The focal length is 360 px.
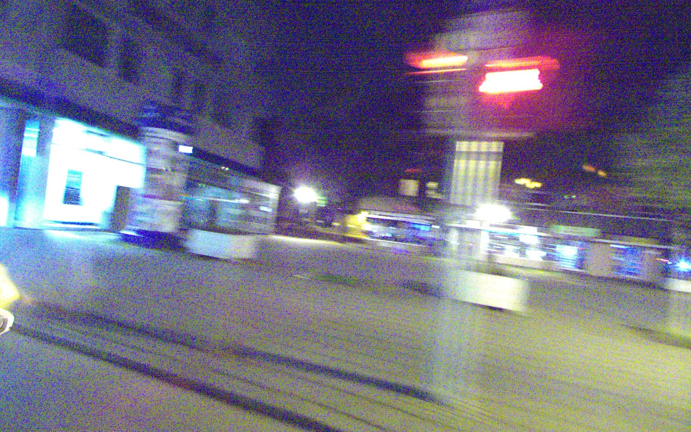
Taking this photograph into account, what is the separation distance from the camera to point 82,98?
11.5 m

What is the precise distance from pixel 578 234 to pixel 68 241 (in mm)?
30014

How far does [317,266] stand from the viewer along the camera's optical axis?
11.1 metres

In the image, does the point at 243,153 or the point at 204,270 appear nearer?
the point at 204,270

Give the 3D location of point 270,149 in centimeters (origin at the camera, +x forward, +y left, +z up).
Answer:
(5003, 1072, 1027)

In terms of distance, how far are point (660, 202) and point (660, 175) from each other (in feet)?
2.11

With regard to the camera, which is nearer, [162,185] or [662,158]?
[662,158]

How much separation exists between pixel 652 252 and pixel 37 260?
111ft

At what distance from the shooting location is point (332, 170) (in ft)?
89.6

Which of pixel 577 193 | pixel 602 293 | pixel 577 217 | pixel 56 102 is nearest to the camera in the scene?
pixel 56 102

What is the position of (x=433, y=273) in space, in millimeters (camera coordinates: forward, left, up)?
(13419, -3268, -1751)

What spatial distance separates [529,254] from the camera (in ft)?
93.3

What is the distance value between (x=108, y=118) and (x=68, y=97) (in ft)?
4.08

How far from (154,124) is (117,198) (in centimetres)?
494

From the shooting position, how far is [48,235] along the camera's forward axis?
1029 centimetres

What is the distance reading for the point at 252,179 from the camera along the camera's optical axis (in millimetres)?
21027

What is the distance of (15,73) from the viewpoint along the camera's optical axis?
9742 millimetres

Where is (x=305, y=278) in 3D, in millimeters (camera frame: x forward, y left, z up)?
(8366, 971, -1202)

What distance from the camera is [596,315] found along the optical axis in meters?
8.51

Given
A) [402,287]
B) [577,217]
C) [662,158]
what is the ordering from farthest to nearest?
[577,217], [402,287], [662,158]

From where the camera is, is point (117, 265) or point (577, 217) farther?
point (577, 217)

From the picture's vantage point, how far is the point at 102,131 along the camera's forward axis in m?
12.1

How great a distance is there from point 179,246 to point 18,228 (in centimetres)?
474
